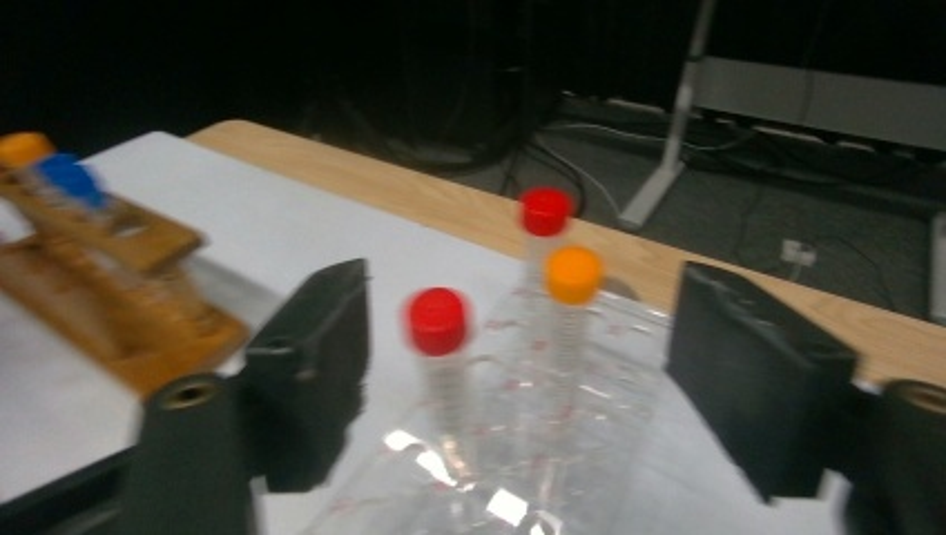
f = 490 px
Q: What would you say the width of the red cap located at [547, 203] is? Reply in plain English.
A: It's about 0.019 meters across.
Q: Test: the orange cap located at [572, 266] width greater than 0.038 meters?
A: No.
